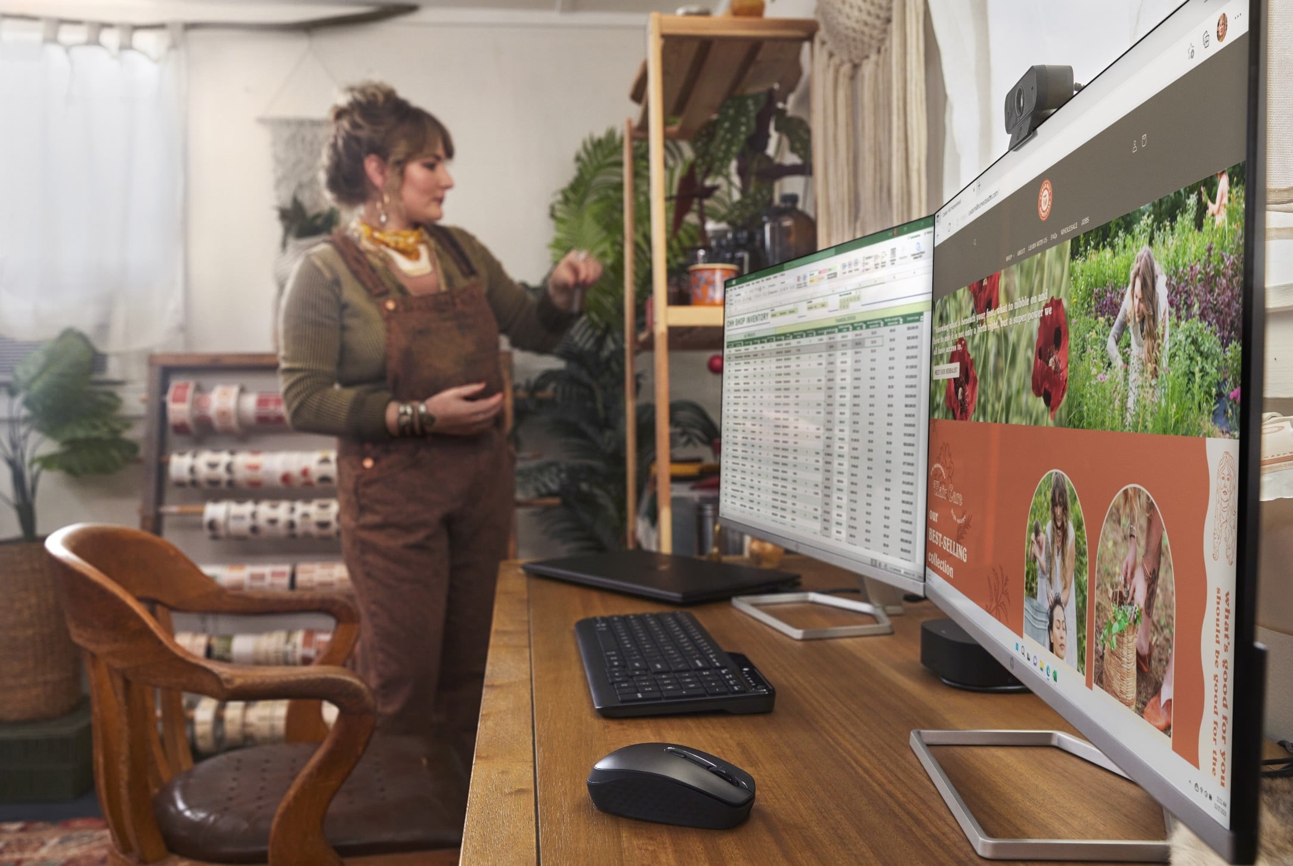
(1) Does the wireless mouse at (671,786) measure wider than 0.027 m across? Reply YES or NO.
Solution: YES
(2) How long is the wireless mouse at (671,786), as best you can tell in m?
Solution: approx. 0.11 m
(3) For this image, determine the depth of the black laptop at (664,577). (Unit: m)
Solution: approx. 1.51 m
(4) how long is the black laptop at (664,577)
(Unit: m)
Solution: approx. 0.32 m
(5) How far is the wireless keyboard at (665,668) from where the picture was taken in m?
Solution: approx. 1.10 m
